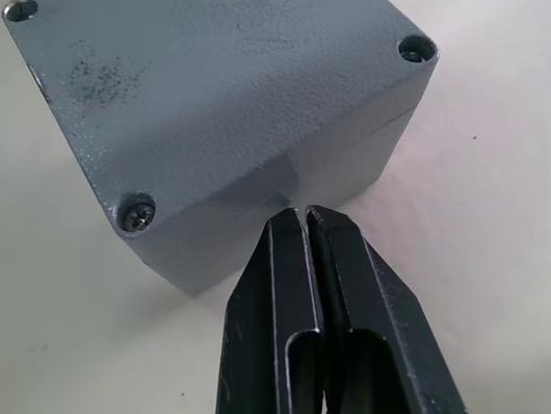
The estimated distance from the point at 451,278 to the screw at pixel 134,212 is 0.093 m.
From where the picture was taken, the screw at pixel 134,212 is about 0.073 m away.
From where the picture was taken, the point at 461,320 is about 0.116 m away.
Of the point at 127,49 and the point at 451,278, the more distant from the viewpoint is the point at 451,278.
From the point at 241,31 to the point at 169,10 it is 0.018 m.
